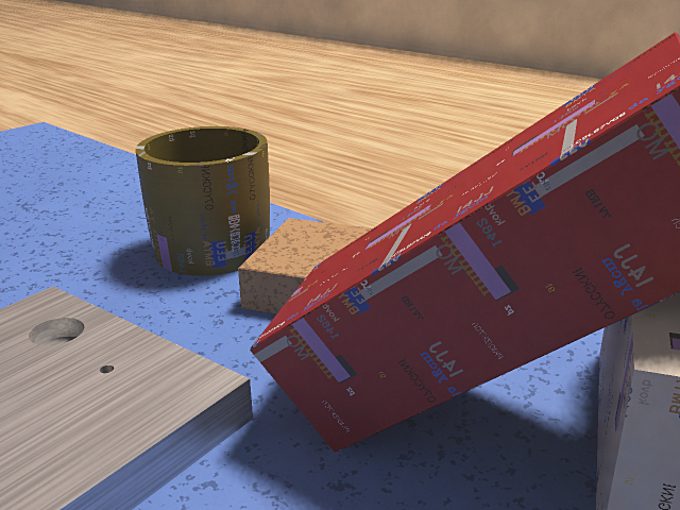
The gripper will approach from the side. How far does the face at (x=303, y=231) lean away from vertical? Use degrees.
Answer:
90
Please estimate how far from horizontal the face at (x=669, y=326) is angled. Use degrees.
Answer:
0
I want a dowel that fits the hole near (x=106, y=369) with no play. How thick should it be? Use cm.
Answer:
0.5
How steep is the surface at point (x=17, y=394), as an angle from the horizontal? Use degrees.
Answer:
0
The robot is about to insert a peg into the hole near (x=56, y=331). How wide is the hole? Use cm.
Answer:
2.0
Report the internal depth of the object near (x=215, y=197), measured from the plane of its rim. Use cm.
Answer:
4.8
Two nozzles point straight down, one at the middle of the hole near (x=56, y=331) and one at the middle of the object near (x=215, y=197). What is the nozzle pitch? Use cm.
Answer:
11.3
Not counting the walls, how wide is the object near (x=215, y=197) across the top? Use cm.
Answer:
5.4
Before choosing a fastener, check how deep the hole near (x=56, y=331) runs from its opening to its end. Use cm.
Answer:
0.8
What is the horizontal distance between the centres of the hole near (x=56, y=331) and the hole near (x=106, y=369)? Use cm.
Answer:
3.6
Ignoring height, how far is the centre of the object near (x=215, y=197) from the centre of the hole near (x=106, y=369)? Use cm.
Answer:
13.1
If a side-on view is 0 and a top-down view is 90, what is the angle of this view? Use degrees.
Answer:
26
